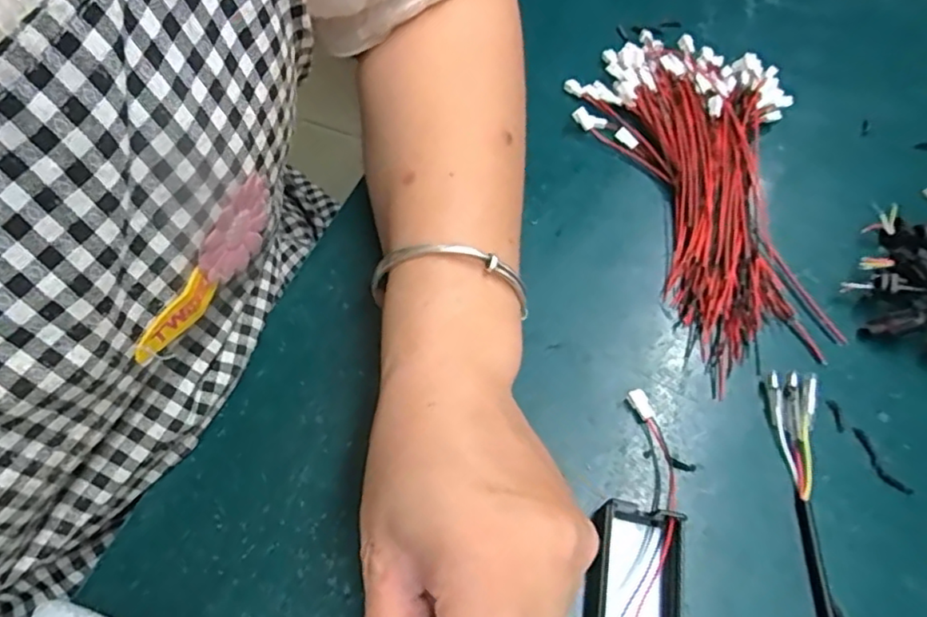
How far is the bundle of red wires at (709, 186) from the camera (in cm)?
33.1
